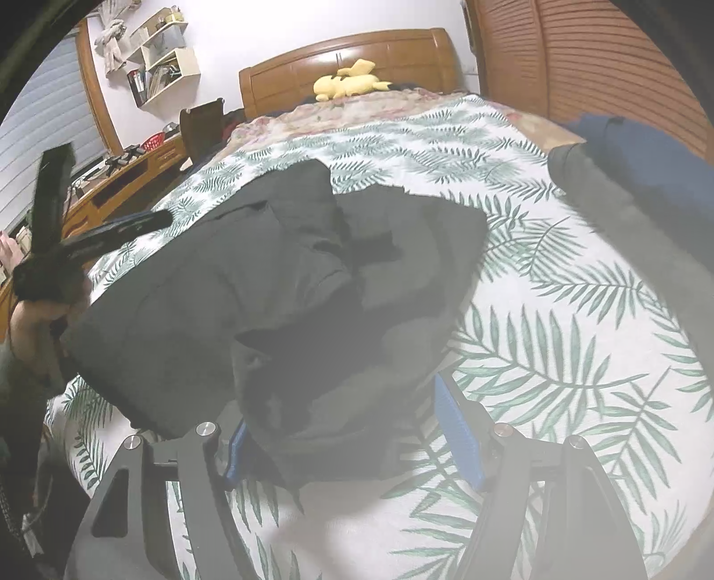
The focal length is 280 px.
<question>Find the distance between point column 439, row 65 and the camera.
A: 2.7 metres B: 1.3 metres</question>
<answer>B: 1.3 metres</answer>
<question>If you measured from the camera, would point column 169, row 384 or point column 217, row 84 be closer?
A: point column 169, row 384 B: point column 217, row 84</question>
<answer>A: point column 169, row 384</answer>
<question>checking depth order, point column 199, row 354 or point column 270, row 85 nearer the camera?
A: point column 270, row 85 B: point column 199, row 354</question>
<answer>B: point column 199, row 354</answer>
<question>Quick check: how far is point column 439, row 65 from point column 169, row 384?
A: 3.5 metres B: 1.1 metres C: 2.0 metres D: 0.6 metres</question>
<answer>C: 2.0 metres</answer>
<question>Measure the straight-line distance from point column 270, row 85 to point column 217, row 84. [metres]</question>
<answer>0.4 metres</answer>
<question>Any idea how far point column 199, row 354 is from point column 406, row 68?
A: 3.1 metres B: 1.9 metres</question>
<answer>B: 1.9 metres</answer>
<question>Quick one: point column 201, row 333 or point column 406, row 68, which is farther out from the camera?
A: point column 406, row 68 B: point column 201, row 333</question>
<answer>A: point column 406, row 68</answer>
